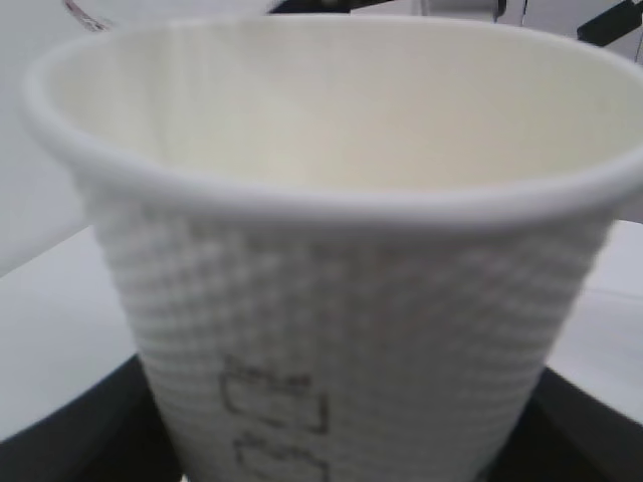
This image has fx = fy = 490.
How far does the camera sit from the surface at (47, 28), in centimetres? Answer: I'd say 46.9 cm.
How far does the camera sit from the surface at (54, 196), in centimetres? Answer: I'd say 51.6 cm.
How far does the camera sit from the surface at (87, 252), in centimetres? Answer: I'd say 48.6 cm.
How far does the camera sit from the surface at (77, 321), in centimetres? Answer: I'd say 39.2 cm.
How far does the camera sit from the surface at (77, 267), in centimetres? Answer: I'd say 46.2 cm.
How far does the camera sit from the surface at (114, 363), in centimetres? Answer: I'd say 35.1 cm.
